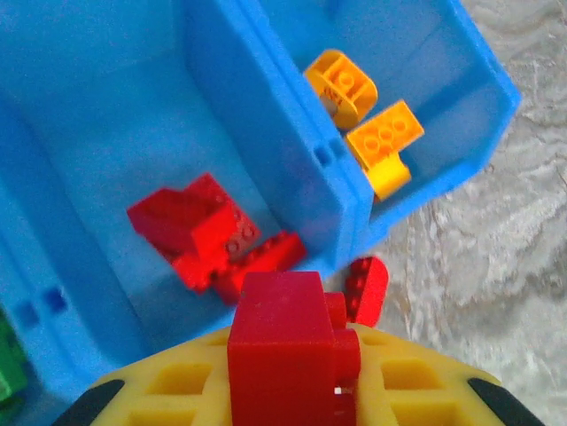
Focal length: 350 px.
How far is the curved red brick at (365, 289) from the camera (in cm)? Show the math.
Physical size ≈ 3.4 cm
Opposite edges: (344, 285), (385, 294)
Size in the image = √((385 − 344)² + (294 − 285)²) = 42 px
Distance from the camera = focal length × physical size / size in the image = 350 × 3.4 / 42 = 28.3 cm
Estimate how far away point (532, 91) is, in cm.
40.6
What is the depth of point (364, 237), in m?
0.230
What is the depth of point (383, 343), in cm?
7.8
